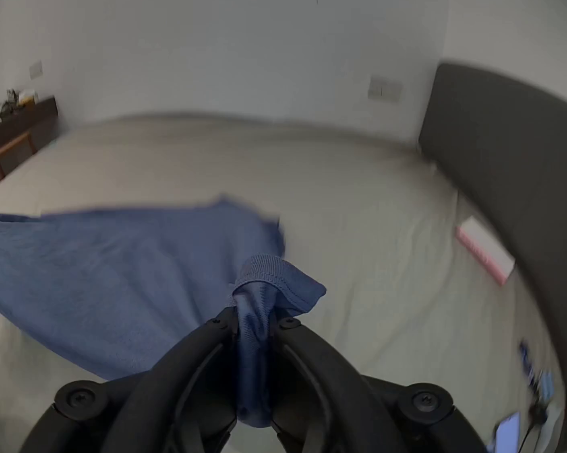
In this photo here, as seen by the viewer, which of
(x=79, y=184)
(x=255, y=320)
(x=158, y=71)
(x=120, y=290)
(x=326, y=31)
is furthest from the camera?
(x=158, y=71)

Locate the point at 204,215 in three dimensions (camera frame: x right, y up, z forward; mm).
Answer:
(-164, 23, 455)

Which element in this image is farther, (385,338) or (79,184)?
(79,184)

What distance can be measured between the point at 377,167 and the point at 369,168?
0.044 m

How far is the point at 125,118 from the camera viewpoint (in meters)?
0.997

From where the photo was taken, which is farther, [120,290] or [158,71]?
[158,71]

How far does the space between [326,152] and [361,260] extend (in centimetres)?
51.9

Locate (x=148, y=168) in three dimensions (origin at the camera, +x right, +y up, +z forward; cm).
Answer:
(-41.2, 17.6, 60.5)

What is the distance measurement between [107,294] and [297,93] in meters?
1.070

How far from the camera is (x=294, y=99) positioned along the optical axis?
0.985 meters

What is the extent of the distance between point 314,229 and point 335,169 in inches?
12.26

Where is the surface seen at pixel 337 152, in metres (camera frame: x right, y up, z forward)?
(0.212, 0.281, 0.834)

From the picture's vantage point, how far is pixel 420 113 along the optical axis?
38.82 inches

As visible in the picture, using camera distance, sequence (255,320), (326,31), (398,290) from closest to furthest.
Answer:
(255,320) < (398,290) < (326,31)

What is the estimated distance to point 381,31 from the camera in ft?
2.408

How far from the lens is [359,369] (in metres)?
0.274

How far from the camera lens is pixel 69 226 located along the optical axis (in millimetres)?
374

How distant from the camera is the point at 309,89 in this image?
0.950m

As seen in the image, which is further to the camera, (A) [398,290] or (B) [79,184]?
(B) [79,184]

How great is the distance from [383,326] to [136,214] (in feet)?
1.752

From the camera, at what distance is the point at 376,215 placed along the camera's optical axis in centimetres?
55.4

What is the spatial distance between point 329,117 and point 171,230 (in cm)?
95.1

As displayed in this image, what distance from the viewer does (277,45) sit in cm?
81.0
